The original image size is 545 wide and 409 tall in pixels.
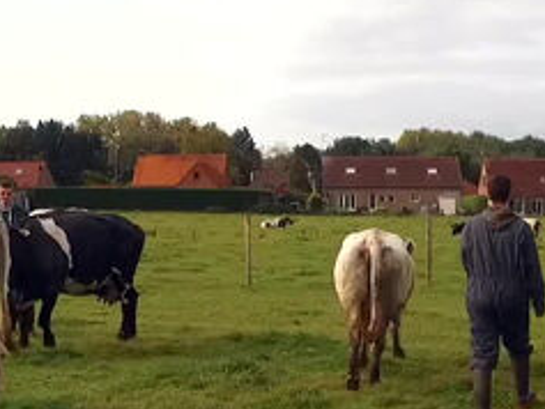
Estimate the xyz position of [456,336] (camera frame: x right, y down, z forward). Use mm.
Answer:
(2464, 1773, 13073)

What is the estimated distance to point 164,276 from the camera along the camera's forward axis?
22.8 metres

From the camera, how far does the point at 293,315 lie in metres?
16.2

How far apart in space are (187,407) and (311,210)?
6802 cm

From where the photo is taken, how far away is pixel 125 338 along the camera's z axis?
43.5 feet

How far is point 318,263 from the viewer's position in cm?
2674

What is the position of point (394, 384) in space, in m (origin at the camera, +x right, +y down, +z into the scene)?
(1.20, 1.79, 9.68)

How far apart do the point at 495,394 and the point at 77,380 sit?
4289mm

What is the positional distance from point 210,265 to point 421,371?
1593 centimetres

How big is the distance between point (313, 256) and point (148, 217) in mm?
32838

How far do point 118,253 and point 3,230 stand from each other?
3.23 metres

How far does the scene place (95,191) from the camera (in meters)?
74.3

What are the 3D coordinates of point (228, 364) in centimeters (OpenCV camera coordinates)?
(-46, 173, 1080)

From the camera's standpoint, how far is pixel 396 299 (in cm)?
1042

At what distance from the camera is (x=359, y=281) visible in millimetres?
10126

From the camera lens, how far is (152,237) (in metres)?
37.9

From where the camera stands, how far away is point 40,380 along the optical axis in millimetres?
10510

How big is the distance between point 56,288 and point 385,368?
14.4 feet
